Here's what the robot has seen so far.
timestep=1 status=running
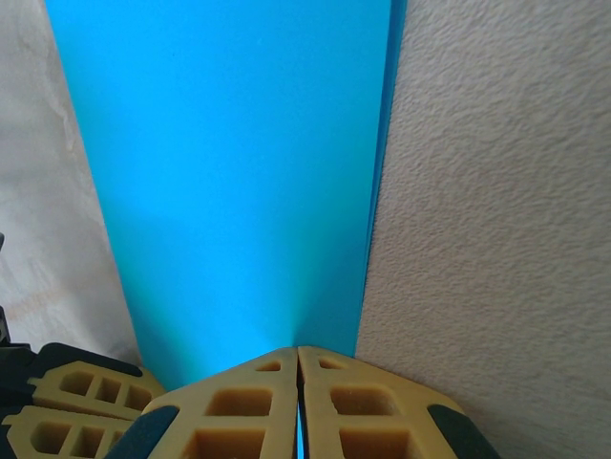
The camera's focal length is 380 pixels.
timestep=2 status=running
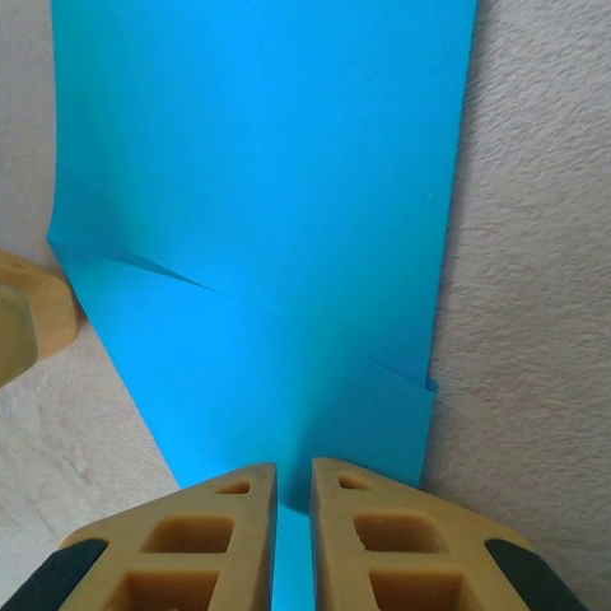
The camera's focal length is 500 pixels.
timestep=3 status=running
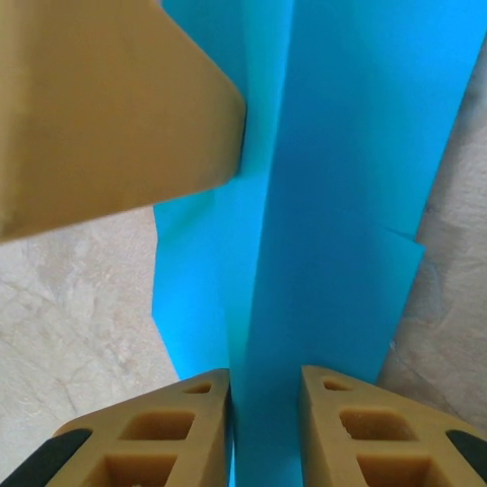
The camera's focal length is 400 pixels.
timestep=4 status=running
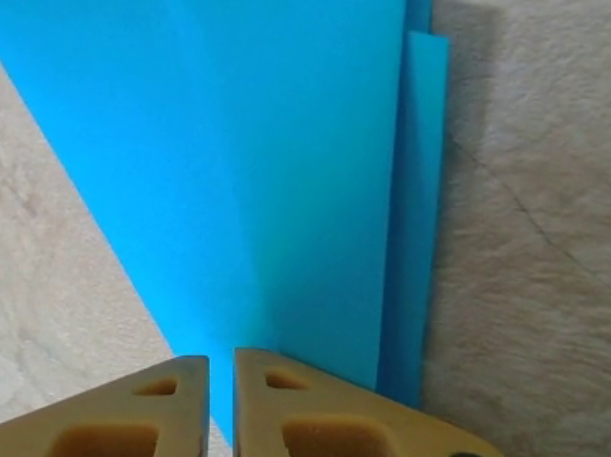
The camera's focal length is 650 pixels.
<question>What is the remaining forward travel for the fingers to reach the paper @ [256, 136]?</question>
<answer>0.3 in more.</answer>
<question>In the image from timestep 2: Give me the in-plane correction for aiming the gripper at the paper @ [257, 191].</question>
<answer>I'd say 0.3 in to the left and 2.0 in up.</answer>
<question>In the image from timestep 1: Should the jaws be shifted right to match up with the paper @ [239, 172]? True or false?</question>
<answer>False</answer>
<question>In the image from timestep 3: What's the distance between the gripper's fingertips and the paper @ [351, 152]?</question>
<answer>Roughly 2.2 in.</answer>
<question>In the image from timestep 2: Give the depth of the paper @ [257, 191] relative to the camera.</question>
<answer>About 3.5 in from the camera.</answer>
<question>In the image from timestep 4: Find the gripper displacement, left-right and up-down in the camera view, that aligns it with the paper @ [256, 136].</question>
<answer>Go 0.2 in to the right and 1.4 in up.</answer>
